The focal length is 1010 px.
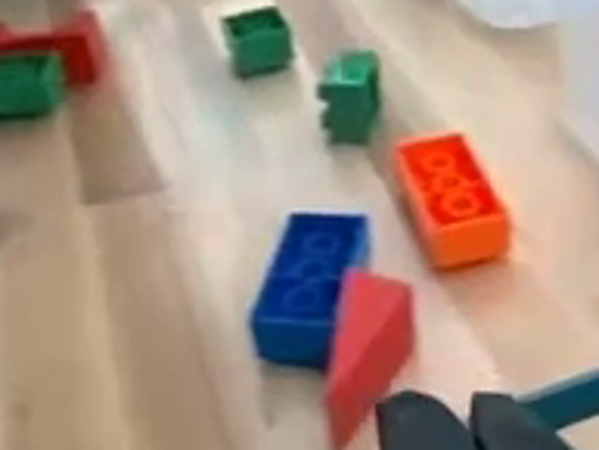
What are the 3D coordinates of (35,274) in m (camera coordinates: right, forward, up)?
(-0.111, 0.435, -0.022)

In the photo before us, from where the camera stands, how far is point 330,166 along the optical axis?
1.547 ft

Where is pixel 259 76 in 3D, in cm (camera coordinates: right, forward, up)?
(-2.1, 54.9, 7.9)

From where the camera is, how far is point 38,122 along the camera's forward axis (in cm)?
54.1

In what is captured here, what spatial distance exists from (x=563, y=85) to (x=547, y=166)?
4.0cm

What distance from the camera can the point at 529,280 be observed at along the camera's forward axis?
391 mm

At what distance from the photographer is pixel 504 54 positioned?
0.533m

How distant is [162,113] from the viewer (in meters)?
0.531

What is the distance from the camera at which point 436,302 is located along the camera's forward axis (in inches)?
15.29

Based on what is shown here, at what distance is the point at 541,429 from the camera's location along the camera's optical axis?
93mm

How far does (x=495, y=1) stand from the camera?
1.812ft

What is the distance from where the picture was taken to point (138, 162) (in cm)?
49.5

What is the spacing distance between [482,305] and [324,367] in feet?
0.218

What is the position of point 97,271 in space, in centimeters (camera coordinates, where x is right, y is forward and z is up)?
(-8.4, 43.2, -2.0)

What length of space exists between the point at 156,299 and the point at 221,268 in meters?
0.030

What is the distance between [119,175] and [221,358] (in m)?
0.144

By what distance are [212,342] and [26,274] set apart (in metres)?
0.099

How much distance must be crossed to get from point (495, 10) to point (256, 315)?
0.271 meters
